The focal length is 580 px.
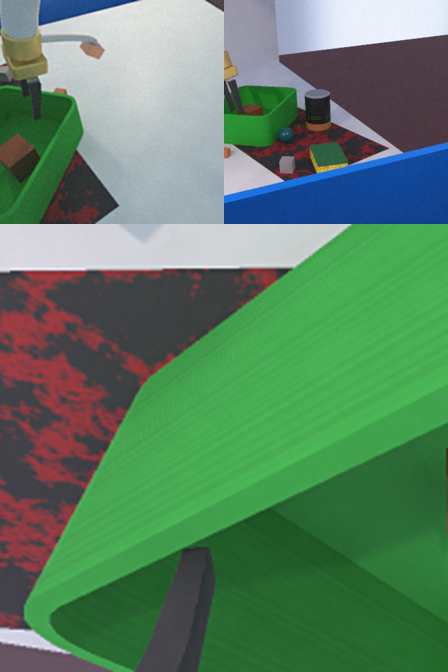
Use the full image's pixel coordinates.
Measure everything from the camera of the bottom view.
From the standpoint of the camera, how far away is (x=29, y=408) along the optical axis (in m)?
0.270

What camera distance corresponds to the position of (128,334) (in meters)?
0.219

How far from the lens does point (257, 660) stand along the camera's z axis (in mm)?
249

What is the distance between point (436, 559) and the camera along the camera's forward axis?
284 mm

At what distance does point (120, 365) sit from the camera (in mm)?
234
